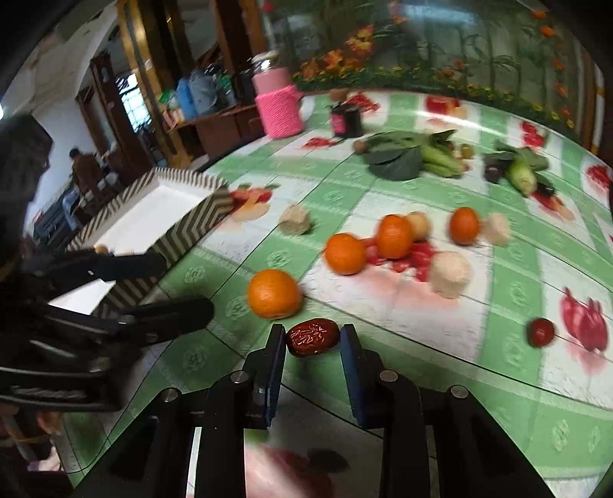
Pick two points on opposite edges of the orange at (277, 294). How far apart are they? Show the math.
Physical size ~ 3.6 cm
Opposite edges: (246, 294), (303, 294)
Apparent size = 303 - 246 = 57 px
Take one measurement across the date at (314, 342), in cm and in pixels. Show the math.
Physical size ~ 1.9 cm
Opposite edges: (308, 320), (318, 355)
Apparent size = sqrt((318 - 308)**2 + (355 - 320)**2) = 36 px
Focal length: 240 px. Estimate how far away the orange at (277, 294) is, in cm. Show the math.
Depth = focal length * physical size / apparent size = 240 * 3.6 / 57 = 15.2 cm
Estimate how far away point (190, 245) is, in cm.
22.7
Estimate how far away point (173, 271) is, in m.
0.210
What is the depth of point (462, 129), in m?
0.319
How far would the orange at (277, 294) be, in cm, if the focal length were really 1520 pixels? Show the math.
Depth = focal length * physical size / apparent size = 1520 * 3.6 / 57 = 96.0 cm
